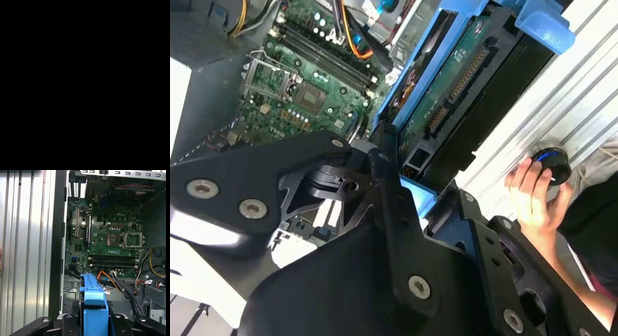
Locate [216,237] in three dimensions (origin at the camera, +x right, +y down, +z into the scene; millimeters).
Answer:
(-39, 15, 60)

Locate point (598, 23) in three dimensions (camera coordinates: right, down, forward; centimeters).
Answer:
(28.1, -19.6, 37.5)

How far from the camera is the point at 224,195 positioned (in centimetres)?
6.6

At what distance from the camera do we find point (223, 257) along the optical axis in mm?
63

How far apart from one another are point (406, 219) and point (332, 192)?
0.139 ft

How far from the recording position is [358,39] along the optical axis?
34.8 cm

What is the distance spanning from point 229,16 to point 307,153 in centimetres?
40.0

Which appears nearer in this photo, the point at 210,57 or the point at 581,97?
the point at 210,57

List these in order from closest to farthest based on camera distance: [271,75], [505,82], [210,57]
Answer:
[505,82]
[210,57]
[271,75]

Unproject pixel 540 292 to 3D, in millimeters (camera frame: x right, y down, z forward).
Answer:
(51, 43, 94)

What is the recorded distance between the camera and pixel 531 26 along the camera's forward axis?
0.093m

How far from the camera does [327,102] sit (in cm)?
43.0

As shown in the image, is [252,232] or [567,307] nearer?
[252,232]

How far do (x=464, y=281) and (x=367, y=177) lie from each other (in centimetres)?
5.3

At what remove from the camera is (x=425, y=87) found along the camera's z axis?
0.454ft

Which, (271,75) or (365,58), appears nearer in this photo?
(365,58)

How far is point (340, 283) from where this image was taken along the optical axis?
0.064 metres

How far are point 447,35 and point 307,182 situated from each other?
0.095 metres

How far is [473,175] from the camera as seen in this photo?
0.512 m

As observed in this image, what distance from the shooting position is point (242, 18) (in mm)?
356

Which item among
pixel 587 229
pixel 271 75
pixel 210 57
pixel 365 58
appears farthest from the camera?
pixel 587 229

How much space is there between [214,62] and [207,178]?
30.7cm
